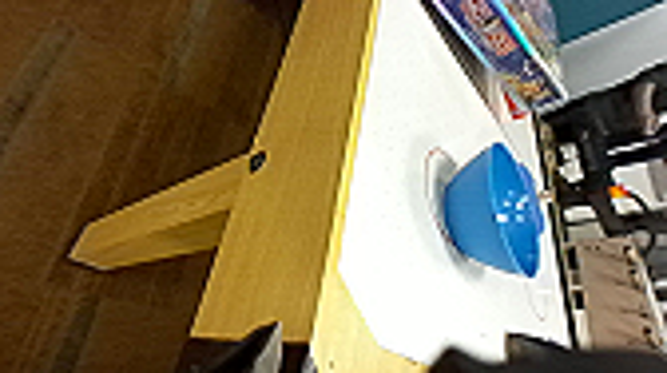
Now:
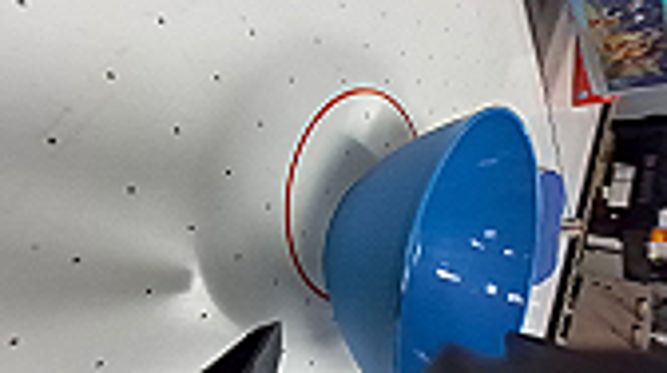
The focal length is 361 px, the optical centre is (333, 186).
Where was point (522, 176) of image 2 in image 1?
[509, 165]
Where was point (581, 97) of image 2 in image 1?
[516, 114]
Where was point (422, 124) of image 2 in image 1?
[454, 157]
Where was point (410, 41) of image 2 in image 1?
[438, 122]
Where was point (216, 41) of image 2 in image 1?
[397, 148]
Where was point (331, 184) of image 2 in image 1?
[437, 191]
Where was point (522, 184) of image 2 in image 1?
[511, 169]
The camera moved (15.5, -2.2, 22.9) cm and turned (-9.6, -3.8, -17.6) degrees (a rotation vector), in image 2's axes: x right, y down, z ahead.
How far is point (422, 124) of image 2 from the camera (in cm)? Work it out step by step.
Same point in image 1: (454, 157)
Lens distortion: small
With the camera's turn undone = (454, 157) rotated by (9.6, 3.8, 17.6) degrees = (496, 138)
Shift in x = 496 - 422 = 74 px
Pixels from centre = 496 - 333 = 163 px
Depth = (focal length * move right - pixels from centre * move ahead) / shift = (361 * 15.5 - 163 * 22.9) / 74 = (5595.5 - 3732.7) / 74 = 1862.8 / 74 = 25.2 cm
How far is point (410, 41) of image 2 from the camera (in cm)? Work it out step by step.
Same point in image 1: (438, 122)
Lens distortion: small
With the camera's turn undone = (438, 122) rotated by (9.6, 3.8, 17.6) degrees = (494, 97)
Shift in x = 494 - 410 = 84 px
Pixels from centre = 494 - 333 = 161 px
Depth = (focal length * move right - pixels from centre * move ahead) / shift = (361 * 15.5 - 161 * 22.9) / 84 = (5595.5 - 3686.9) / 84 = 1908.6 / 84 = 22.7 cm
